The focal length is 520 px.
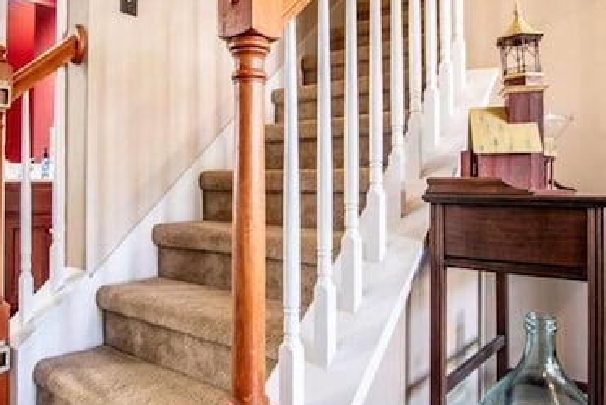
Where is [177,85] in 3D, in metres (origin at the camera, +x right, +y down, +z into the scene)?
(-0.53, -0.50, 2.14)

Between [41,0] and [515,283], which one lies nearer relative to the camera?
[515,283]

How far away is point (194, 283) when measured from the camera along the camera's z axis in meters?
1.89

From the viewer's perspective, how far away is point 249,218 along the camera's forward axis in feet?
3.03

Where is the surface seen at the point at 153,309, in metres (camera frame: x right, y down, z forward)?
(-0.47, 0.34, 1.61)

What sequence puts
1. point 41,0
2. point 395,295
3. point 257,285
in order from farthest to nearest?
point 41,0 > point 395,295 > point 257,285

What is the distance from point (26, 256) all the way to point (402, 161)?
125 cm

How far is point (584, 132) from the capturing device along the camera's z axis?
5.95ft

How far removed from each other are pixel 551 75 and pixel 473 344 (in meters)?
0.95

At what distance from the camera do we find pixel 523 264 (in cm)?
122

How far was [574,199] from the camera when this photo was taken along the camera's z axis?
1.16 m

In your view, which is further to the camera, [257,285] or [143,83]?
[143,83]

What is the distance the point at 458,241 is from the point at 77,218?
4.26 feet

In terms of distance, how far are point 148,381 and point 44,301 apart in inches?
20.2

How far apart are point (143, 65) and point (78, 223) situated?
0.66 metres

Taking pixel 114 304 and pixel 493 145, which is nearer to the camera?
pixel 493 145

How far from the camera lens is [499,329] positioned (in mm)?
1902

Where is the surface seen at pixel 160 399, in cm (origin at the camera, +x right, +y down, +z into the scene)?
(-39, 53, 140)

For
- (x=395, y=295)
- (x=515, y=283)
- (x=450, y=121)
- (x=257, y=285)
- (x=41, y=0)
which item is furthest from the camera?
(x=41, y=0)

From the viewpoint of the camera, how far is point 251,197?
0.93 m

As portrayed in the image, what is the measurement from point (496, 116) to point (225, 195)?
1.16m

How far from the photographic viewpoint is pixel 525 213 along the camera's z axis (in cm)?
122

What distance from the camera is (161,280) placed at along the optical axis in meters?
1.95
